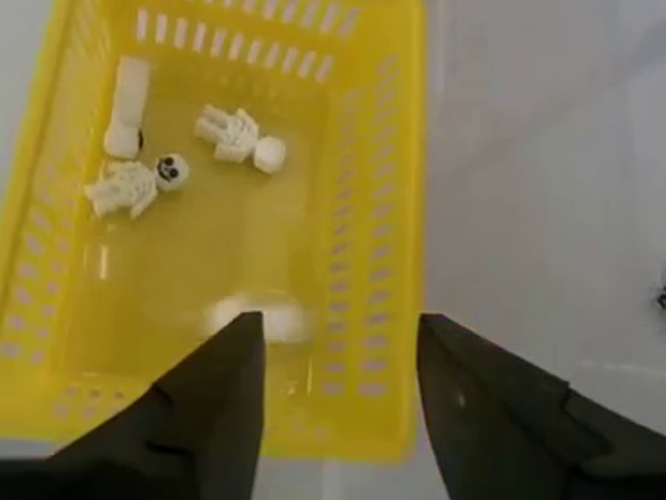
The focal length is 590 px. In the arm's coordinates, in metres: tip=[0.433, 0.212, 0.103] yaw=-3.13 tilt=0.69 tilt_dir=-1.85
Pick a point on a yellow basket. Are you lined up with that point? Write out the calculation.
Yellow basket: pixel (275, 33)
Spot straight below the gripper: (253, 376)
Error right in the image: about 0.000 m
Error up in the image: about 0.121 m
Image right, in the arm's axes = (cos(yaw), sin(yaw)) = (cos(-3.13), sin(-3.13)) = (-1.000, -0.012)
Image up, in the arm's axes = (-sin(yaw), cos(yaw)) = (0.012, -1.000)
Move = error right * image right + error up * image up = 0.000 * (-1.000, -0.012) + 0.121 * (0.012, -1.000) = (0.001, -0.121) m
Target = tip + move = (0.433, 0.212) + (0.001, -0.121) = (0.434, 0.091) m
Length of the move = sqrt(0.001^2 + (-0.121)^2) = 0.121 m
Lined up (within 0.02 m)? 0.121 >= 0.02, so no
